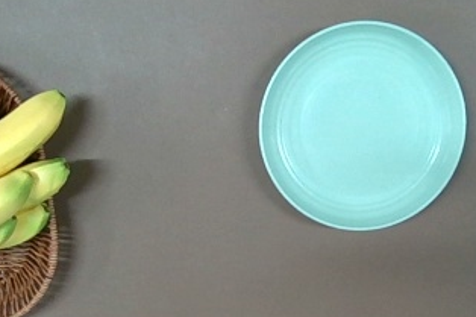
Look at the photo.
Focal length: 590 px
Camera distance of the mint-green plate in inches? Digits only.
22.8

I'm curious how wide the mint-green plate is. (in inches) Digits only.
7.8

